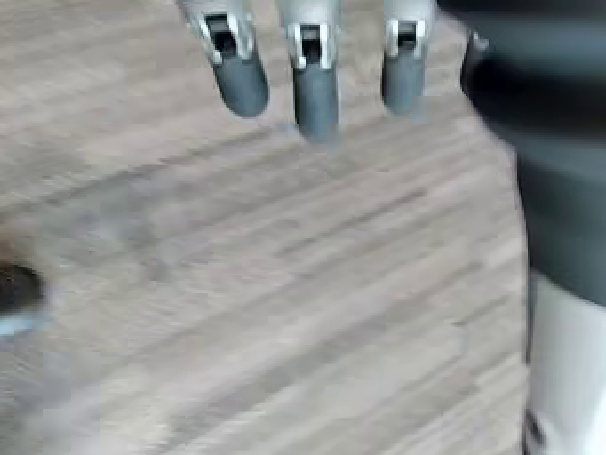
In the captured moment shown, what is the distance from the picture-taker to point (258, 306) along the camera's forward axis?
0.607m

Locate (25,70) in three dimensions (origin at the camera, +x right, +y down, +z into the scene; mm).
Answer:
(-258, -149, 544)

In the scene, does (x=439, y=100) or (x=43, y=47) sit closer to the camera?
(x=43, y=47)

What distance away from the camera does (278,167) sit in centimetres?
62.5

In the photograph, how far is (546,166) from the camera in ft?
0.164

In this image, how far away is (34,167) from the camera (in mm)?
541

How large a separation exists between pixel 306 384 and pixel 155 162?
296mm

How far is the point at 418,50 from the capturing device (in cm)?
15.6

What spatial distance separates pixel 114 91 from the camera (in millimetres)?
568

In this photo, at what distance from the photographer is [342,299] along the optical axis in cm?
64.2

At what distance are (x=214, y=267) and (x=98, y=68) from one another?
23.0 centimetres

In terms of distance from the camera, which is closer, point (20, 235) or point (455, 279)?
point (20, 235)

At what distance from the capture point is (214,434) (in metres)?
0.583

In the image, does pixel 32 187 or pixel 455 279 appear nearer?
pixel 32 187

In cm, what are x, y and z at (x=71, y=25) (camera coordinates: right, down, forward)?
(-22.3, -19.8, 55.9)

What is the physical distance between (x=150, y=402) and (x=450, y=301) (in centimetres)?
37.9

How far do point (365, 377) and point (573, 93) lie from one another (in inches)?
24.92

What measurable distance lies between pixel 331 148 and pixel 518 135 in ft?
1.980

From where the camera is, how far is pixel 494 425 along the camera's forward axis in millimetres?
705

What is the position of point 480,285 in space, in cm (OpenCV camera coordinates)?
(24.6, 7.9, 71.1)

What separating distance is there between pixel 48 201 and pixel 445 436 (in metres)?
0.533
